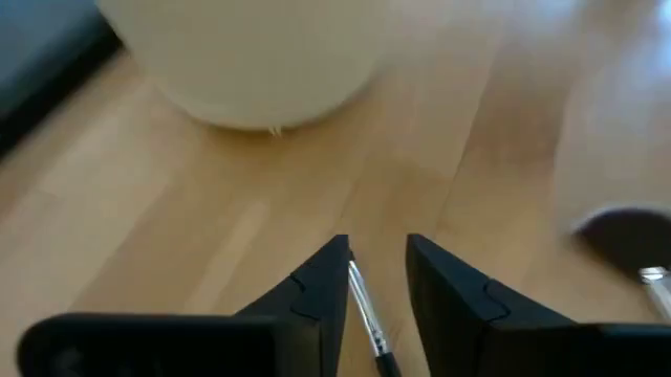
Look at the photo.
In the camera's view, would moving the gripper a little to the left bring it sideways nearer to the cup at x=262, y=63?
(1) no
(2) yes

(2)

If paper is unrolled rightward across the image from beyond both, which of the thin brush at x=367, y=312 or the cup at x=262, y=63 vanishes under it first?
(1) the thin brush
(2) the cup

(2)

